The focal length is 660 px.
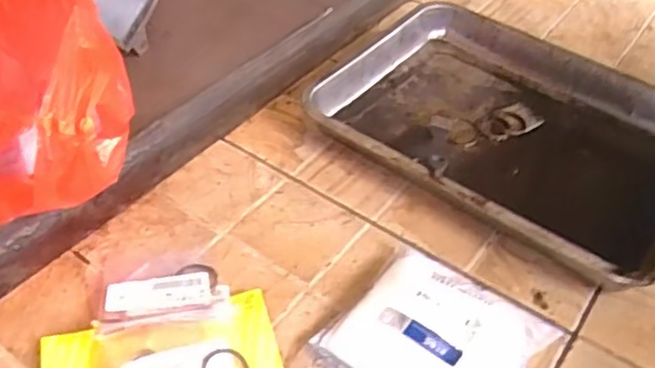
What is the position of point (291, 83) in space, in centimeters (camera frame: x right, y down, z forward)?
(-4.4, -12.2, 79.7)

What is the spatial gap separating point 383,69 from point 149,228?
354 millimetres

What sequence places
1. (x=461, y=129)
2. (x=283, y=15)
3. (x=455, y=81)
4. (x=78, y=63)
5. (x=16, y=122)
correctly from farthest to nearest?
(x=283, y=15)
(x=455, y=81)
(x=461, y=129)
(x=16, y=122)
(x=78, y=63)

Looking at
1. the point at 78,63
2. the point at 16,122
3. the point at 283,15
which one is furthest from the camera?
the point at 283,15

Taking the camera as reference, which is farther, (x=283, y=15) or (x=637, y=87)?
(x=283, y=15)

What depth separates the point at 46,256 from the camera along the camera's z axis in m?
0.600

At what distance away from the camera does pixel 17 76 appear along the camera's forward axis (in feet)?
1.837

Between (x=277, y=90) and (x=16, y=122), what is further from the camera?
(x=277, y=90)

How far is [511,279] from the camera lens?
1.987ft

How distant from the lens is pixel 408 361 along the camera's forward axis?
511 millimetres

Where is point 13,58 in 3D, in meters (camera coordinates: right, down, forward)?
(-0.271, -0.108, 0.557)

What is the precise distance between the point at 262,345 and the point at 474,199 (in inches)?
9.05

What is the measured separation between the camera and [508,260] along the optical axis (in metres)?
0.621

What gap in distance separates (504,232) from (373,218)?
0.406 ft

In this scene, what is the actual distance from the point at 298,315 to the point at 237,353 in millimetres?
67

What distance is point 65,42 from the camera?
50.4cm

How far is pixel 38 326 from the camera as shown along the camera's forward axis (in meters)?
0.543

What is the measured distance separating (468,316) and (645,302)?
179mm

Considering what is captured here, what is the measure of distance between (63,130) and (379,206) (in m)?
0.313

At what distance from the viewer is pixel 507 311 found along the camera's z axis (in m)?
0.538

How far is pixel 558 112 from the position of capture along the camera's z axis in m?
0.771

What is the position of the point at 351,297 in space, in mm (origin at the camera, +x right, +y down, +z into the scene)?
(20, 97, 572)

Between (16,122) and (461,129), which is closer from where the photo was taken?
(16,122)
